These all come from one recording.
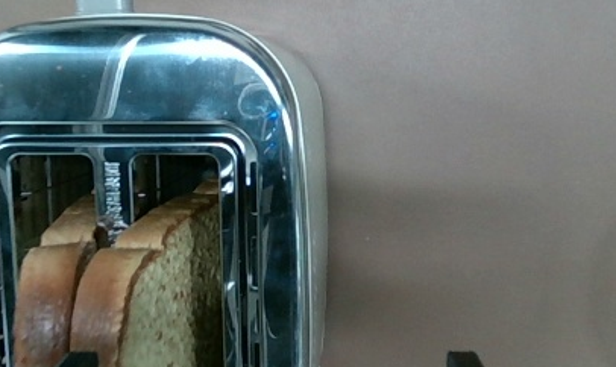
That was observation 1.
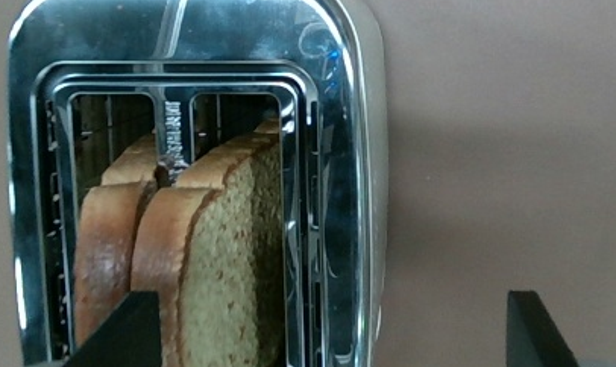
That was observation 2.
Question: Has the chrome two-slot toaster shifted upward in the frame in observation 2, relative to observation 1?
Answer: Yes.

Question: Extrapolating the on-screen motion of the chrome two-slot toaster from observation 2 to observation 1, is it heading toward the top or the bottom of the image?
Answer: The bottom.

